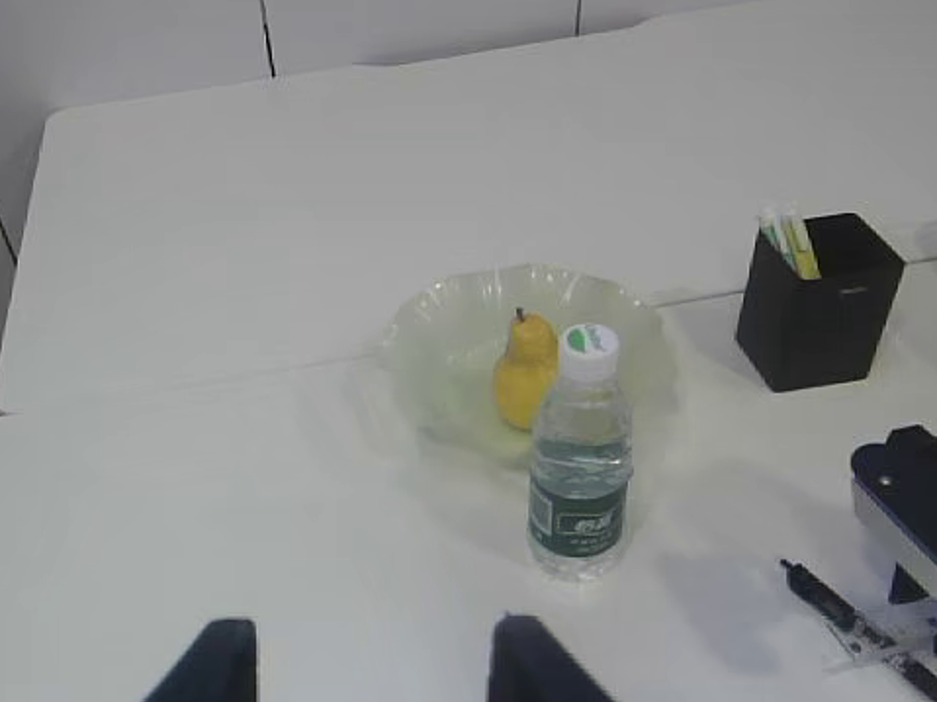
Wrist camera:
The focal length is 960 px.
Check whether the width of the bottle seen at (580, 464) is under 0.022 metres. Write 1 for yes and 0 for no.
0

